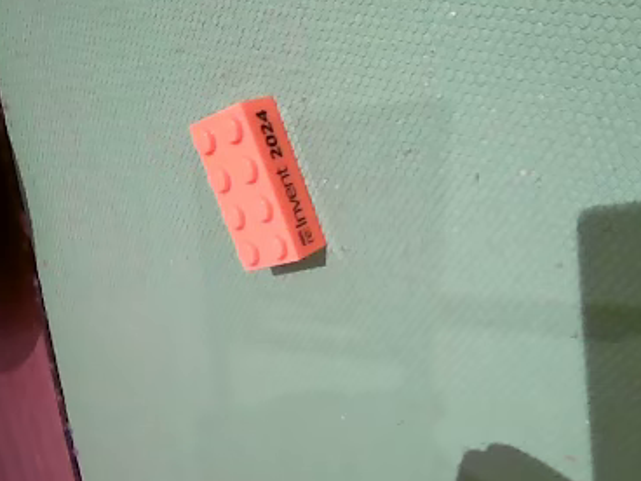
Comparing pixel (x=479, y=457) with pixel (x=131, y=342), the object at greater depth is pixel (x=131, y=342).
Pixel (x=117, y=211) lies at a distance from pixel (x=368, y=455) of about 10 centimeters.
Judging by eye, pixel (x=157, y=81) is 16 centimeters from the camera.
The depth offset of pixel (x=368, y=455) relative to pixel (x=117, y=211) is -3 centimeters.
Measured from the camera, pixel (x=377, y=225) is 13 centimeters away.
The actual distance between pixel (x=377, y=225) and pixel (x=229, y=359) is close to 7 centimeters.
